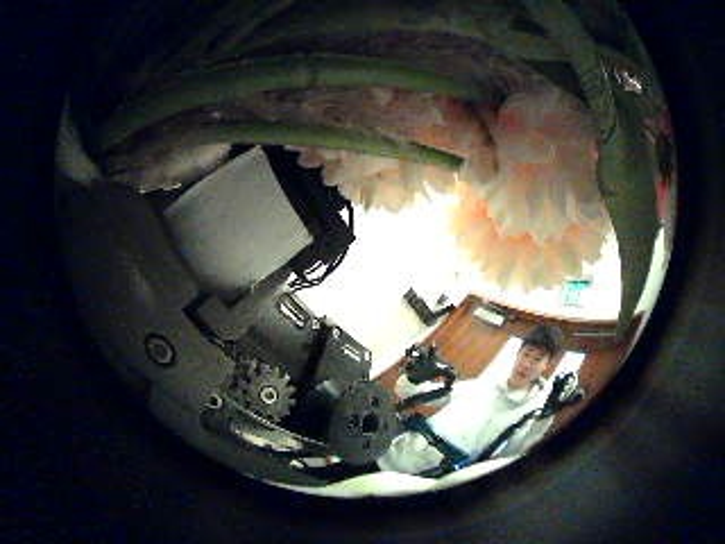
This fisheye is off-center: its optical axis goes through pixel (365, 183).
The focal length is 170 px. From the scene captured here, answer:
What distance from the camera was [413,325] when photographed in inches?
44.72

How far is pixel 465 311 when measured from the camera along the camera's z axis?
115.7cm

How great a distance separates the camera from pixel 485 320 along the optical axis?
3.025ft
